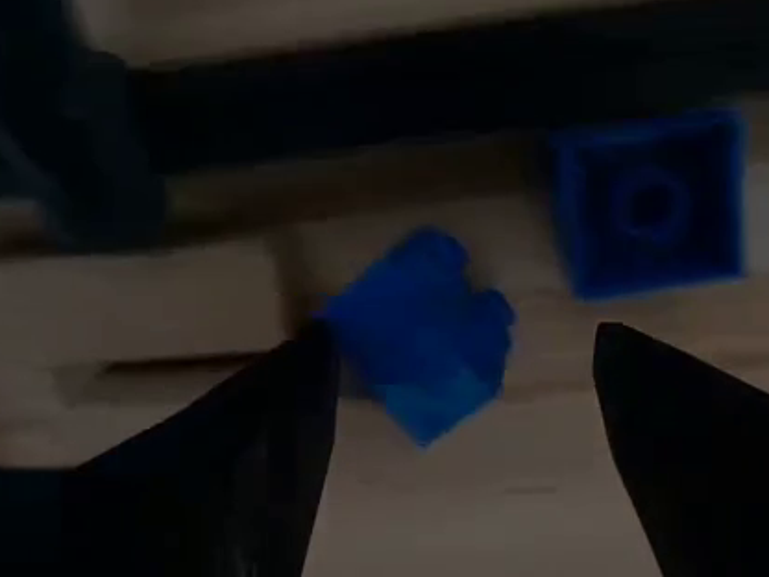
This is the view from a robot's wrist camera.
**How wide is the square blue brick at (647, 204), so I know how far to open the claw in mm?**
35

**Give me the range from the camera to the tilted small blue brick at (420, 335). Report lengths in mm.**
108

